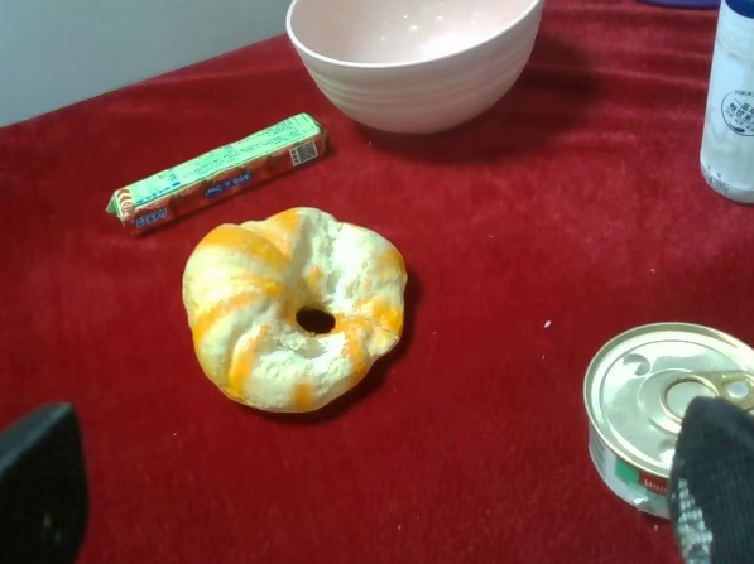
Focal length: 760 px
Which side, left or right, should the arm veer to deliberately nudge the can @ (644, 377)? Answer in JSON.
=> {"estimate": "right"}
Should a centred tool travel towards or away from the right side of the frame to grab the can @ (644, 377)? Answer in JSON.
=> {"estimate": "towards"}
